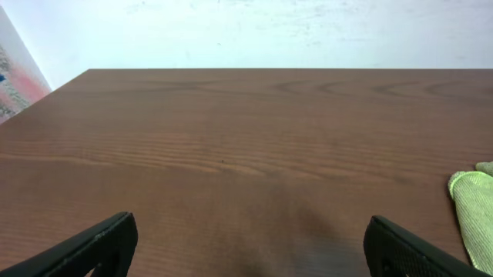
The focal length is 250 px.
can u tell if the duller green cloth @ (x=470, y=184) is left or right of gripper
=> Right.
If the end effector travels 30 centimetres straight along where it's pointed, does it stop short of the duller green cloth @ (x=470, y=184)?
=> No.
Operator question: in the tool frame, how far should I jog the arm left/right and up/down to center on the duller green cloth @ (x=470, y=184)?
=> 24.5 centimetres to the right / 9.3 centimetres down.
